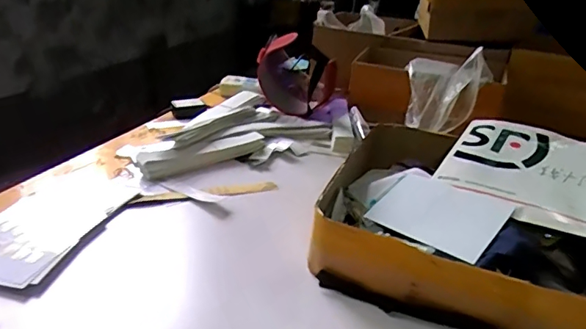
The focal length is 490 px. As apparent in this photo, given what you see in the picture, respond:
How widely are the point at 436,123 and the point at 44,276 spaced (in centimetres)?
70.9

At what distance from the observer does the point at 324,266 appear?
60.5cm

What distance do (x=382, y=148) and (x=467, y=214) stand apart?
235 millimetres

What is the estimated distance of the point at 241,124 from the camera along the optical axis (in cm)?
95.6

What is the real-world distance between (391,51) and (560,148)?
1.659ft

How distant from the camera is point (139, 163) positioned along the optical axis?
83.2cm

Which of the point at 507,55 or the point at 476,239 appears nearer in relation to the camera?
the point at 476,239

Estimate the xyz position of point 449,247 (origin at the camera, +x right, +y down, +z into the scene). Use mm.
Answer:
(201, 107, 634)

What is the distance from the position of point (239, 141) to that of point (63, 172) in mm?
308

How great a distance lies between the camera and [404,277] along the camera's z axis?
22.27 inches

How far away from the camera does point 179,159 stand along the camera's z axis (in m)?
0.846

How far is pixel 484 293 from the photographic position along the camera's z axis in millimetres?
537

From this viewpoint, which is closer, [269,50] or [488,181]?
[488,181]

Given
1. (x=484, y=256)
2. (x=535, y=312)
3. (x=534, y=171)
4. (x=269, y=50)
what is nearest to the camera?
(x=535, y=312)

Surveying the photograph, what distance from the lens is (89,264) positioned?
2.112ft

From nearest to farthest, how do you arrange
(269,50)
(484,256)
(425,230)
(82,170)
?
(484,256), (425,230), (82,170), (269,50)

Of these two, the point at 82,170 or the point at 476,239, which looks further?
the point at 82,170

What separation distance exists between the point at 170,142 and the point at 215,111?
0.162m

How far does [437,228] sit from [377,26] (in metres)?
0.765

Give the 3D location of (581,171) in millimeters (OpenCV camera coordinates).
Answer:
(422, 10, 719)

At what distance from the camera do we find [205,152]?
872 mm

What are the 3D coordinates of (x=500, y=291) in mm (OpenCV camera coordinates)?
(223, 137, 529)

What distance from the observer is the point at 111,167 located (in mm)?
830
